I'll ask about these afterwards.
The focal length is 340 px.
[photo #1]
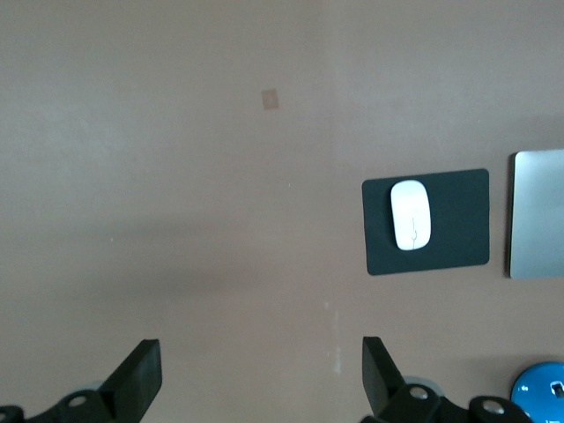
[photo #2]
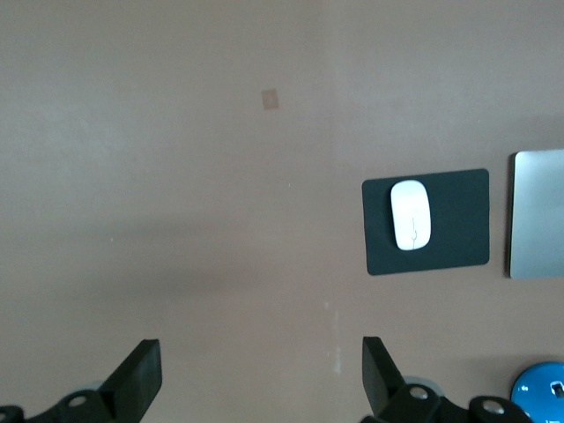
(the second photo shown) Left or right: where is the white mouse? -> right
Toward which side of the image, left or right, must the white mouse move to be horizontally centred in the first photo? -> left
